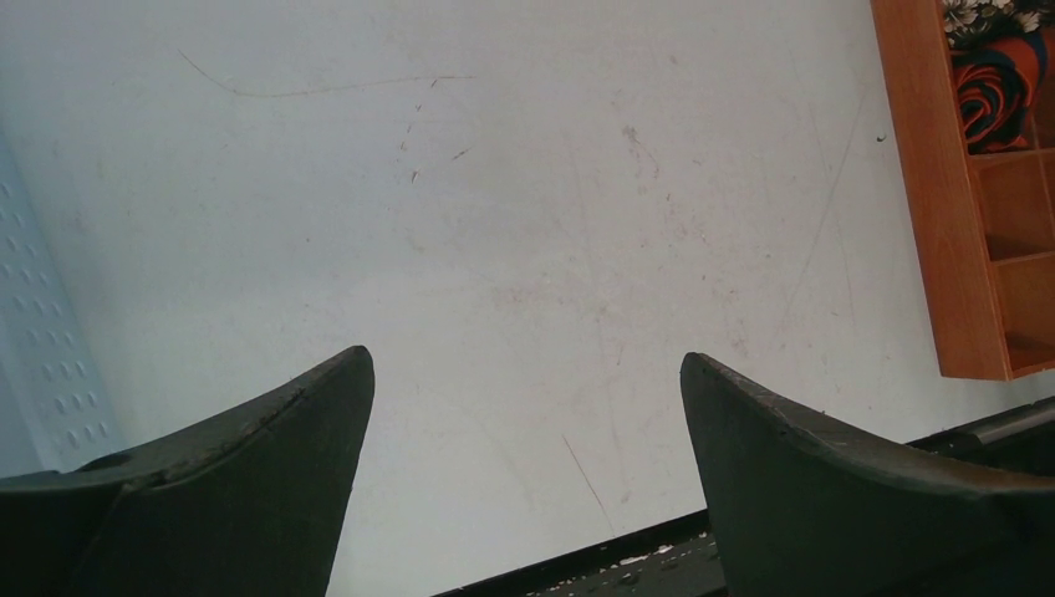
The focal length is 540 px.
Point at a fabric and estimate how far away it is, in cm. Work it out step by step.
Location: (1002, 71)
Edge pixels: (1001, 40), (1022, 147)
Apparent span = sqrt((1022 - 1001)^2 + (147 - 40)^2) = 109 px
True span ≈ 8.7 cm
Distance from the camera = focal length * true span / apparent span = 540 * 8.7 / 109 = 43.1 cm
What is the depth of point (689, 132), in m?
0.389
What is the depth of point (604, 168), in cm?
36.6
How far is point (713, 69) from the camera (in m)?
0.399
